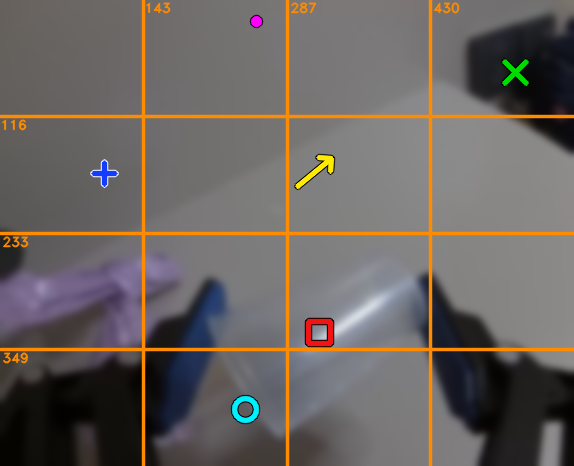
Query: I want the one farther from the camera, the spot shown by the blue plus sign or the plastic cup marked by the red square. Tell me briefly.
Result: The spot shown by the blue plus sign is farther.
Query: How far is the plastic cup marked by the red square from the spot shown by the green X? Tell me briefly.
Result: roughly 41.5 centimetres
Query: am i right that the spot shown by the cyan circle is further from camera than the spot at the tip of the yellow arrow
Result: No
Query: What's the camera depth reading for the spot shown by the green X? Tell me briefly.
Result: Approximately 33.3 centimetres.
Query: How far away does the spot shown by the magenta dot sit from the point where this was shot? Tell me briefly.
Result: Somewhere near 22.7 centimetres.
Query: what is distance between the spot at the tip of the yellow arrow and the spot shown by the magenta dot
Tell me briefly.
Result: Approximately 12.6 centimetres.
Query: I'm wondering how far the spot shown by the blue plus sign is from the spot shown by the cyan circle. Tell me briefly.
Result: Somewhere around 20.4 centimetres.
